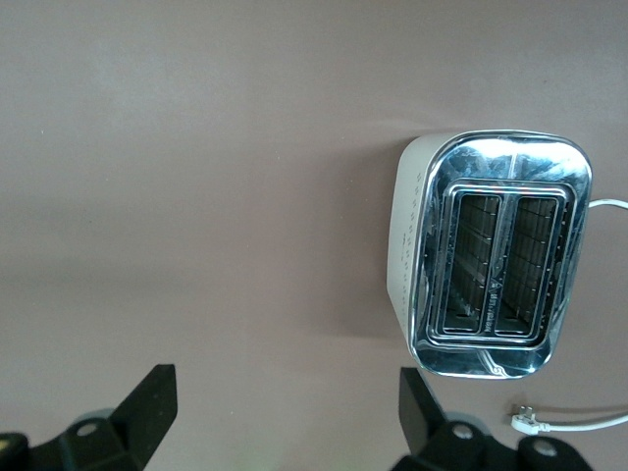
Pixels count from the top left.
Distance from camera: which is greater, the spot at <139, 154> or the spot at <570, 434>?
spot at <570, 434>
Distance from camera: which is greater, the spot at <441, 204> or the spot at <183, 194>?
spot at <183, 194>
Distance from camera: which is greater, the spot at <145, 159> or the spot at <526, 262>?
spot at <145, 159>
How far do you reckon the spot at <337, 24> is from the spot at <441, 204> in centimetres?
28.3
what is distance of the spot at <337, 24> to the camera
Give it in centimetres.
47.4
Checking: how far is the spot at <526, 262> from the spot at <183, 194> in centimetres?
43.6
